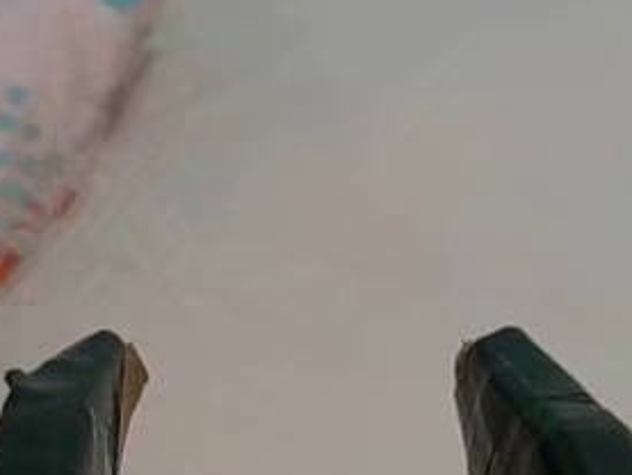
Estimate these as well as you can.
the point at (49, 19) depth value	61.2 centimetres
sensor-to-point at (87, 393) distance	8.3 centimetres
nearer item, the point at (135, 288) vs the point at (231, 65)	the point at (135, 288)
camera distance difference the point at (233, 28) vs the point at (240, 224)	19.2 centimetres
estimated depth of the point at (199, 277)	57.0 centimetres
